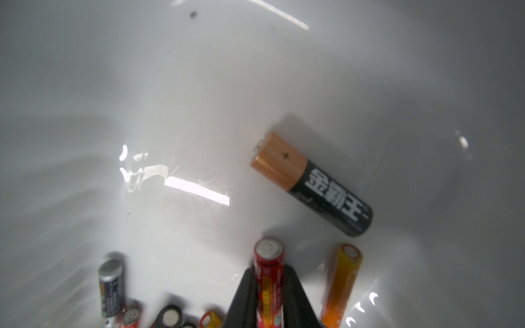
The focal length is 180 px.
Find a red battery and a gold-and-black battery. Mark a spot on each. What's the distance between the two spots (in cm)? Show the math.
Red battery: at (268, 249), depth ≈ 8.2 cm
Gold-and-black battery: at (277, 161), depth ≈ 6.3 cm
Offset in the image plane ≈ 3.6 cm
Depth offset = 8.2 − 6.3 = 1.9 cm
Distance = √(offset in the image plane² + depth offset²) = √(3.6² + 1.9²) = 4.1 cm
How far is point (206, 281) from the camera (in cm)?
10.3
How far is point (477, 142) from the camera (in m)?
0.066
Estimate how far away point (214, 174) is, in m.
0.077
